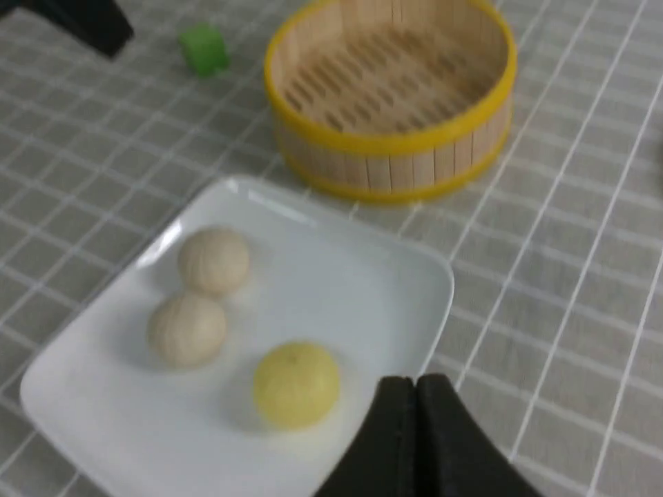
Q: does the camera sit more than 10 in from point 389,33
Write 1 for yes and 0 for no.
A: 1
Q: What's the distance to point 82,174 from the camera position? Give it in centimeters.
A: The camera is 63.1 cm from point 82,174.
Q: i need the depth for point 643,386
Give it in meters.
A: The camera is 0.397 m from point 643,386.
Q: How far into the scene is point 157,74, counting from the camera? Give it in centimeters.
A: I'd estimate 72.9 cm.
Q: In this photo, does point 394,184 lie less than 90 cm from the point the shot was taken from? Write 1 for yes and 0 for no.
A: 1
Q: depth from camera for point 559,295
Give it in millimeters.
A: The camera is 453 mm from point 559,295.
